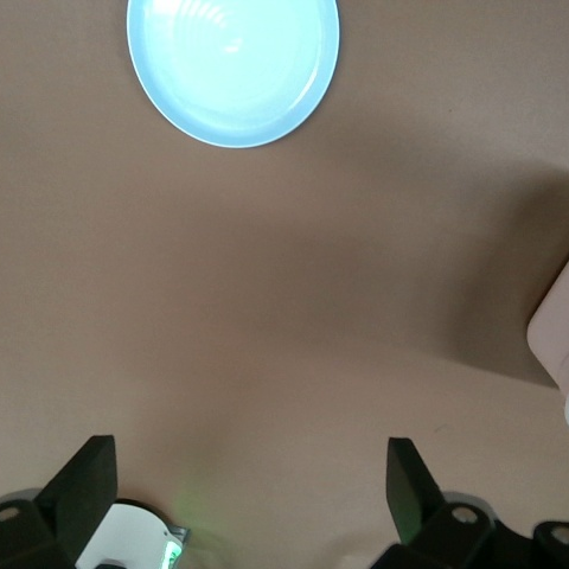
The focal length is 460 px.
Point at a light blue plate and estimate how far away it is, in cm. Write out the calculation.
Location: (235, 70)
Opposite edges: (136, 74), (332, 74)
Size in the image = 332 - 136 = 196 px
True size: about 17.7 cm
Distance = focal length * true size / size in the image = 460 * 17.7 / 196 = 41.5 cm
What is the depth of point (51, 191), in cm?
47.3
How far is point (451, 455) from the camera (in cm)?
66.8
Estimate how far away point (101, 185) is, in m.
0.473
